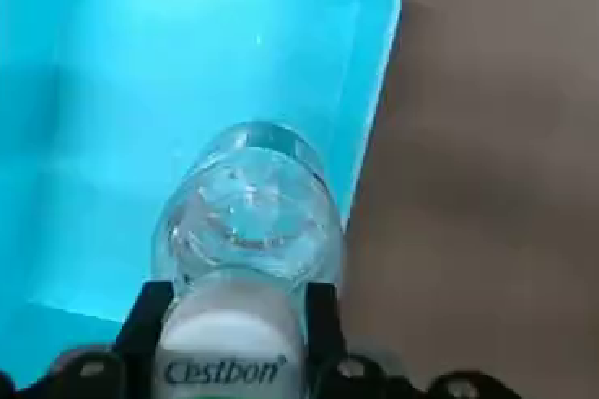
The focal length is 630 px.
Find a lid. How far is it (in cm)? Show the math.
Location: (230, 354)
Edge pixels: (157, 363), (301, 363)
Apparent size = 301 - 157 = 144 px
Real size ~ 2.8 cm
Depth = focal length * real size / apparent size = 630 * 2.8 / 144 = 12.2 cm
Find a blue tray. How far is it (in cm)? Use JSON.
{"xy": [132, 43], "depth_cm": 48.0}
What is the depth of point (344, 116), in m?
0.461
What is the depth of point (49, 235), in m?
0.509
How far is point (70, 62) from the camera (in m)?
0.482
